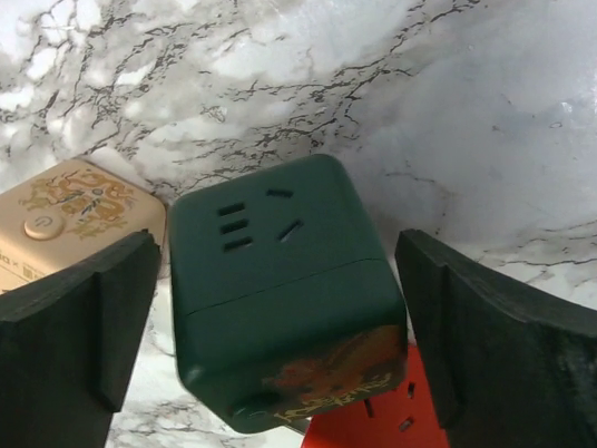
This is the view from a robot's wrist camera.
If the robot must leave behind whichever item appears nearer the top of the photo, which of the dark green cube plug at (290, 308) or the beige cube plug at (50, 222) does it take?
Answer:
the dark green cube plug
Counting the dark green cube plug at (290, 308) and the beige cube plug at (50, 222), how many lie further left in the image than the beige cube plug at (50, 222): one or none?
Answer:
none
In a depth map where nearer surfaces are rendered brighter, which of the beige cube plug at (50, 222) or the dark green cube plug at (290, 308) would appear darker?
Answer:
the beige cube plug
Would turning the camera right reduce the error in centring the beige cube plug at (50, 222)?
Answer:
no
